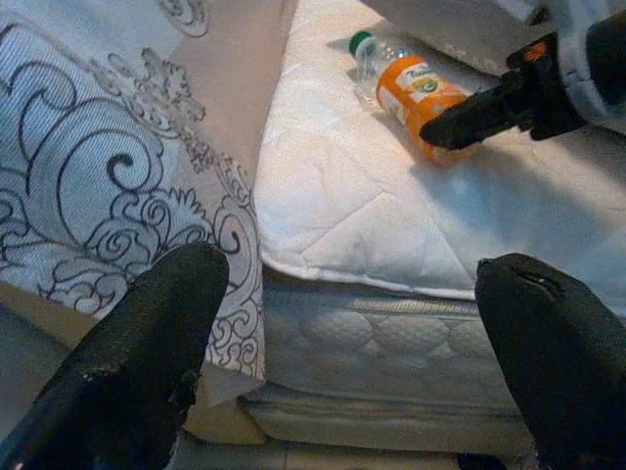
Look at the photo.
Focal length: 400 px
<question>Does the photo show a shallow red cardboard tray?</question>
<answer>No</answer>
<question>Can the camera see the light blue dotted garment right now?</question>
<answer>No</answer>
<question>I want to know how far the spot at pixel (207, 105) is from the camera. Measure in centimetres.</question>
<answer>34.4 centimetres.</answer>
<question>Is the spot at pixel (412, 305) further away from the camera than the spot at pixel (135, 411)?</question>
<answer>Yes</answer>
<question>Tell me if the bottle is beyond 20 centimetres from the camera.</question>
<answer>Yes</answer>
